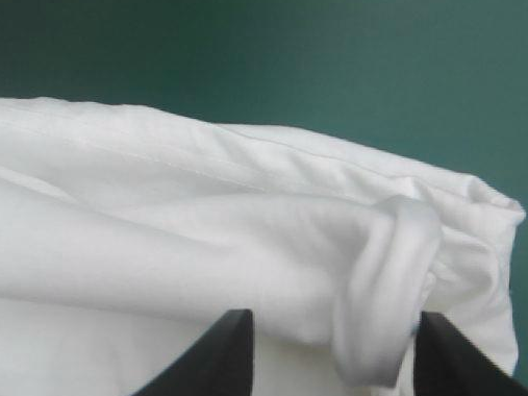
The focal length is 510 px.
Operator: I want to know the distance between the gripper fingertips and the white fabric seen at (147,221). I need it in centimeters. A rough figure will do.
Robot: 8 centimeters.
